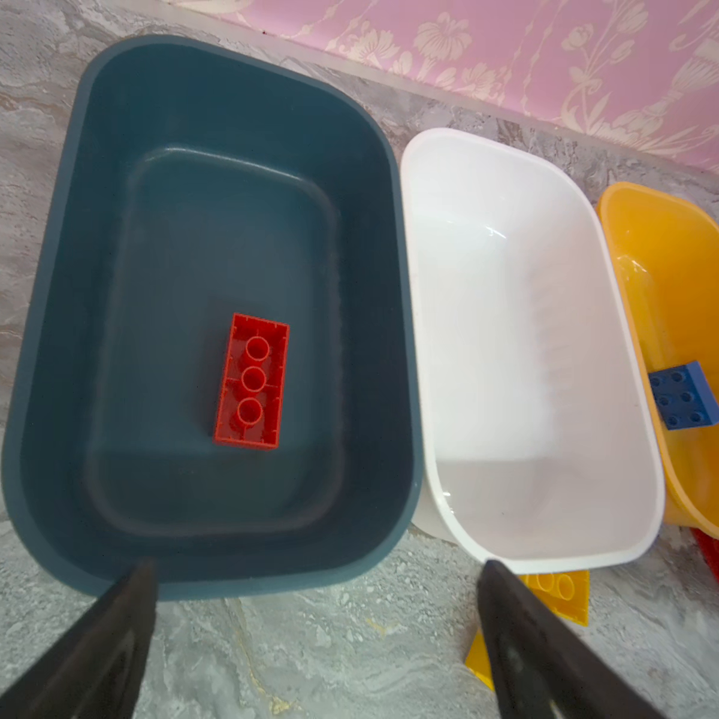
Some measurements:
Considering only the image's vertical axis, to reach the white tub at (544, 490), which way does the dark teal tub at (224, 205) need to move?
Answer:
down
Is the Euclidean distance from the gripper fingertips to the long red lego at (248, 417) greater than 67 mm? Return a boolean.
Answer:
true
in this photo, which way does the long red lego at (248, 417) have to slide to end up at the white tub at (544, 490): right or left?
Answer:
right
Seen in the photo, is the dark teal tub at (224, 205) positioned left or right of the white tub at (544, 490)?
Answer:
left
